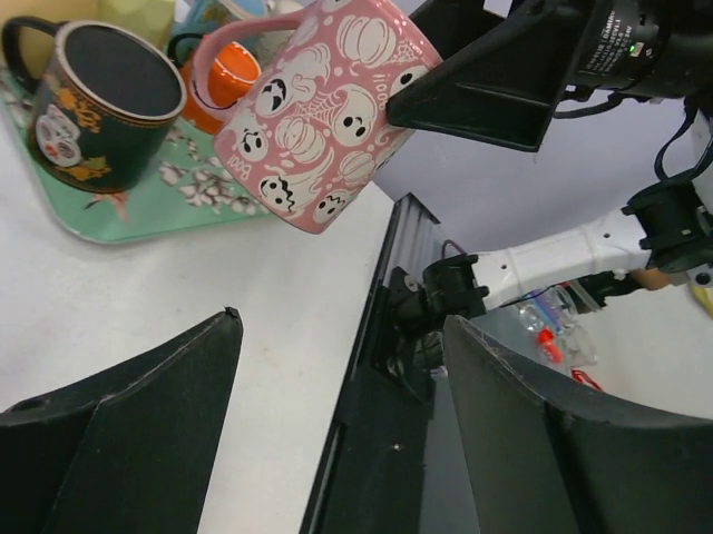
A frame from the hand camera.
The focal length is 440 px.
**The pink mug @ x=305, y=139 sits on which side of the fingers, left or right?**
left

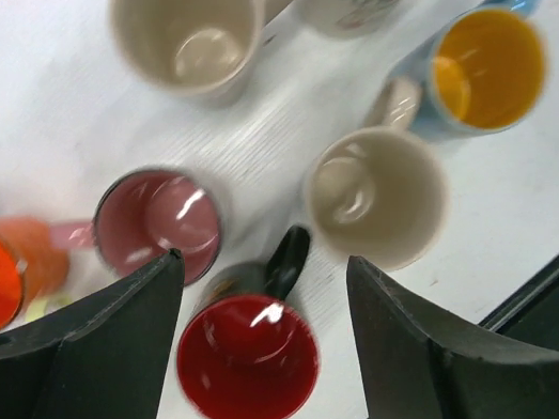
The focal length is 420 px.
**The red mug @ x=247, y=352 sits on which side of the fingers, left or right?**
left

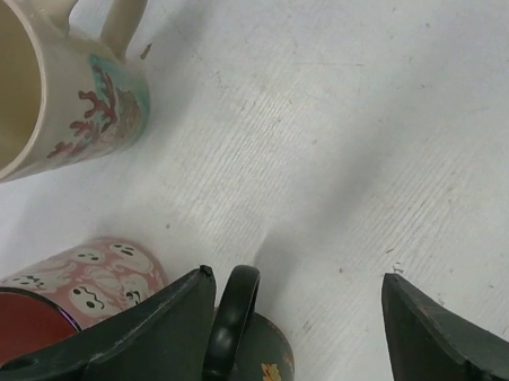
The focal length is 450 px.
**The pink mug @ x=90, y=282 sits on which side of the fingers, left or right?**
left

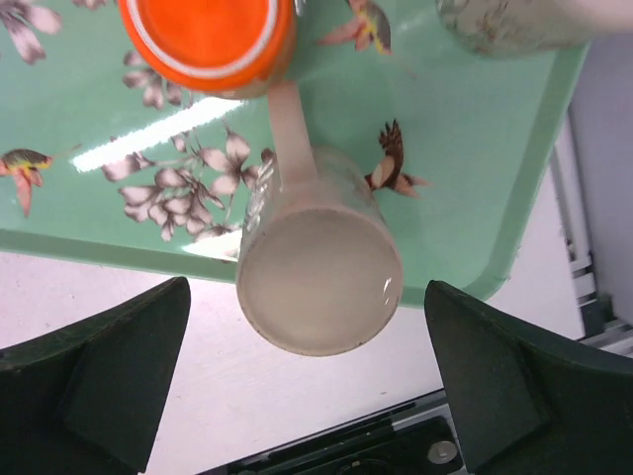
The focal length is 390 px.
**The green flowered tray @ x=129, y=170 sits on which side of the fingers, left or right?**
left

